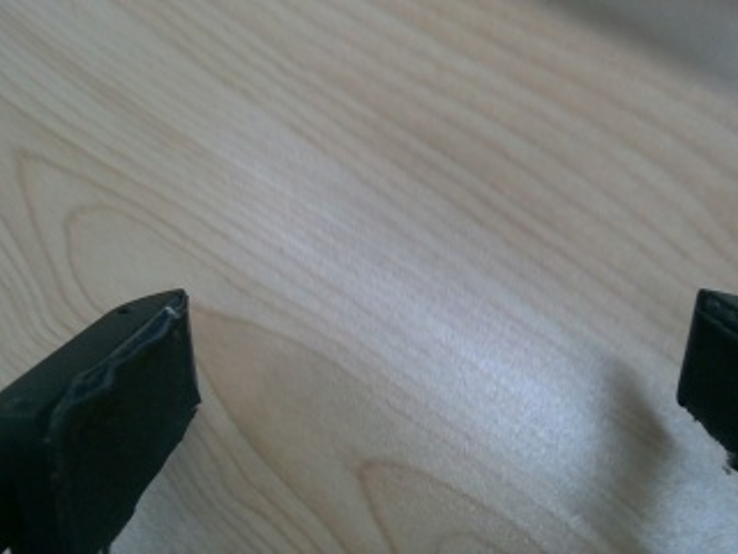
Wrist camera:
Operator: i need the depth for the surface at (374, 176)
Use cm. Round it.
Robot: 13
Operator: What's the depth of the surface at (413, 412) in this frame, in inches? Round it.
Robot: 4
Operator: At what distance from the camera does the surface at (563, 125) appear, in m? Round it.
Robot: 0.14
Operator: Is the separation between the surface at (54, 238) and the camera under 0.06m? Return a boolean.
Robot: false
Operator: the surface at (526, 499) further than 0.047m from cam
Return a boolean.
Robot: true
